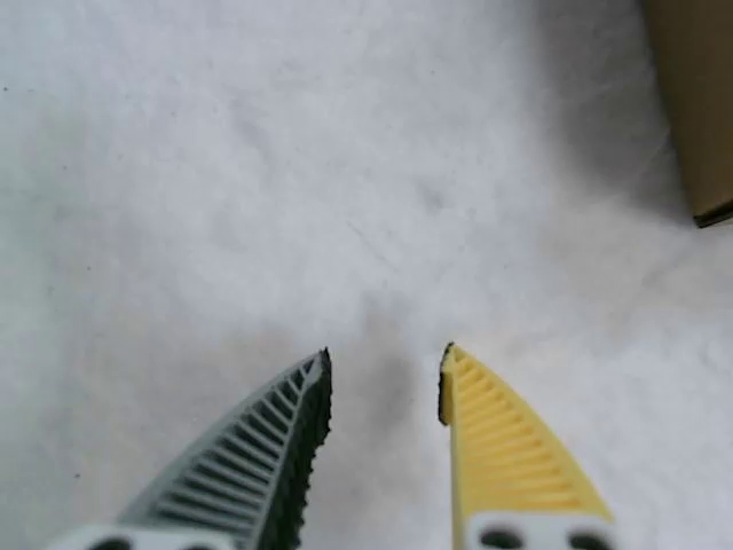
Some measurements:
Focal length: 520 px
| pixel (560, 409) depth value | 0.17 m. |
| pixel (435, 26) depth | 0.20 m. |
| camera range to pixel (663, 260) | 0.18 m. |
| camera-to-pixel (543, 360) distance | 0.17 m. |
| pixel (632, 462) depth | 0.17 m. |
